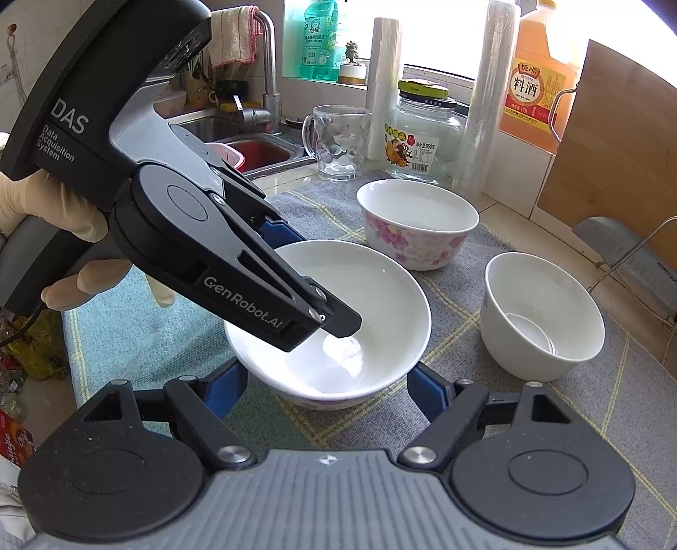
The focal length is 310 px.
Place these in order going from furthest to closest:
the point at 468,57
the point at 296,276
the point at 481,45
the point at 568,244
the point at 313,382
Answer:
the point at 468,57 > the point at 568,244 > the point at 481,45 > the point at 313,382 > the point at 296,276

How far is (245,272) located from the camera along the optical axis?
9.2 cm

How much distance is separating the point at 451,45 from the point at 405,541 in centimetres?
72.1

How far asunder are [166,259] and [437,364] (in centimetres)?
18.5

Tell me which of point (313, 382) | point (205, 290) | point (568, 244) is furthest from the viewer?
point (568, 244)

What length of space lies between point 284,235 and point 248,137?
0.497m

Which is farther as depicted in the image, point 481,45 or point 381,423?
point 481,45

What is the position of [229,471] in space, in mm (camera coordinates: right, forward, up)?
(-18, 49, -33)

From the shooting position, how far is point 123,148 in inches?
3.05

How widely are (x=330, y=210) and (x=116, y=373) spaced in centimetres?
26.3

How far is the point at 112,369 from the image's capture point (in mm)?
181

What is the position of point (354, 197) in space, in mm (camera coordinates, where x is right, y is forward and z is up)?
(34, 375, 113)

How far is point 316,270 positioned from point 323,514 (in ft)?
0.521

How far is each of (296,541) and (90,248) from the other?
13.1cm

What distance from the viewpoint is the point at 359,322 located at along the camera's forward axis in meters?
0.156

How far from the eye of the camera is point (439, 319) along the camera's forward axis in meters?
0.235

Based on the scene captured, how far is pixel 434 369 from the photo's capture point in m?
0.202

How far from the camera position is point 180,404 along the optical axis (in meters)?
0.075

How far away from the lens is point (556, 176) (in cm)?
27.3

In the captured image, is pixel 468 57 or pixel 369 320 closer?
pixel 369 320

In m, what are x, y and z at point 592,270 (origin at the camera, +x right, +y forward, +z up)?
(0.350, 0.307, 0.025)

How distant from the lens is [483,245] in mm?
311
